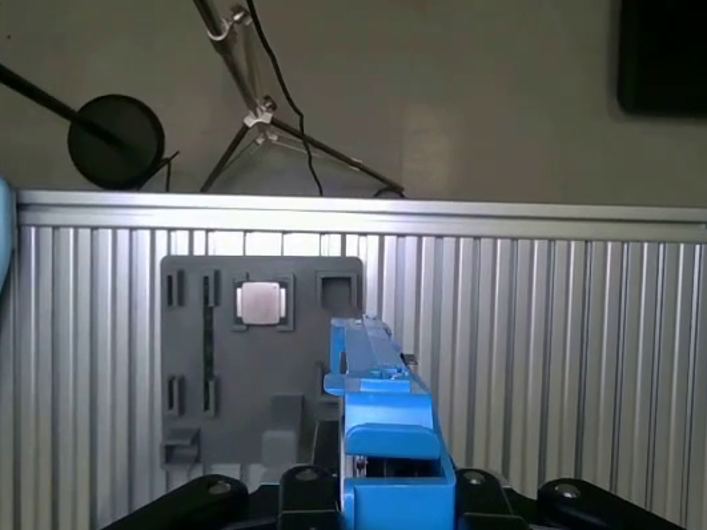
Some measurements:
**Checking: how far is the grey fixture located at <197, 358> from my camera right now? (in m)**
0.526 metres

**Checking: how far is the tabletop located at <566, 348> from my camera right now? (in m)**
0.570 metres

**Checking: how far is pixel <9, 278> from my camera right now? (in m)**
0.516 metres

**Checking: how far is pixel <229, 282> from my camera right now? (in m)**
0.528 metres

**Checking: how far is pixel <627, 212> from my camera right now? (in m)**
0.577 metres

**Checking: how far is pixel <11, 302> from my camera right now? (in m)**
0.517 metres

